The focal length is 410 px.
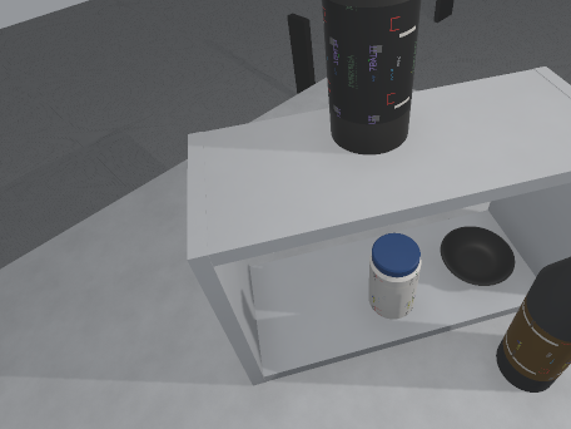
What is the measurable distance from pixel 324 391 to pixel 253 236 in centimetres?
30.4

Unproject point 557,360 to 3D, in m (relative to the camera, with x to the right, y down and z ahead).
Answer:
(0.308, 0.166, 0.442)

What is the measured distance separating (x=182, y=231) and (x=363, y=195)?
1.607ft

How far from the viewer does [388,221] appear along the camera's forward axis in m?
0.375

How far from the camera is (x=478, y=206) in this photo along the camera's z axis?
730 mm

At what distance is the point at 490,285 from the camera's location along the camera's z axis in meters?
0.578

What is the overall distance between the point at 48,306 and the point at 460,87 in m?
0.721

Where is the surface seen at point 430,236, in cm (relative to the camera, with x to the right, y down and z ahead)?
(24.9, 3.8, 68.1)

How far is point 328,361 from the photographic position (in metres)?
0.581

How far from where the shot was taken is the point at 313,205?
386 millimetres

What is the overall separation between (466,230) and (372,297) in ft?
0.689

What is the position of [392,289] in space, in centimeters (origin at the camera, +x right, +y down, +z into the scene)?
(14.1, 9.8, 52.9)

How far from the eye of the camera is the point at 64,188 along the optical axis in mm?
2232

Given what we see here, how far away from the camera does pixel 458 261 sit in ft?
2.087

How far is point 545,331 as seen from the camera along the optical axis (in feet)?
1.376

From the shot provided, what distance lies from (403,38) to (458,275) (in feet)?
1.345

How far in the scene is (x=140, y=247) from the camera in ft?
2.561
